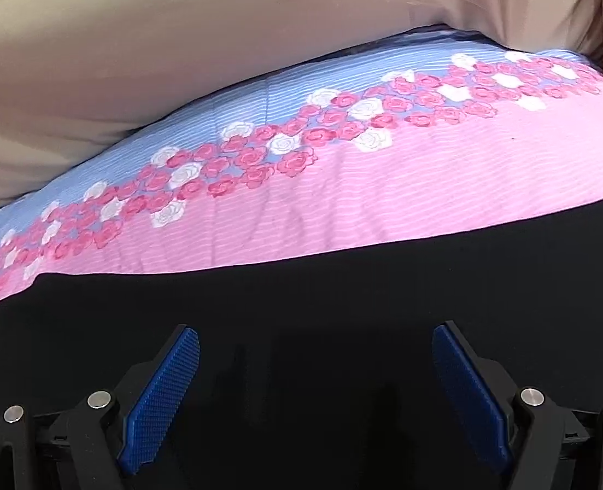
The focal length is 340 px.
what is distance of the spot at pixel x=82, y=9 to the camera Estimated at 20.9 centimeters.
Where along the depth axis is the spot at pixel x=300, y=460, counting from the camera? Roughly 13.1 centimeters from the viewpoint.
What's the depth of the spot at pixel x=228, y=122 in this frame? Estimated at 35.9 centimeters.
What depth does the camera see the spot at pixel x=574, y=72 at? 29.4 centimeters, roughly.
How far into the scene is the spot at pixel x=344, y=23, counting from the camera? Around 32.4 centimeters.
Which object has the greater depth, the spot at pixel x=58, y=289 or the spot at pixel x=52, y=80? It would be the spot at pixel x=52, y=80.
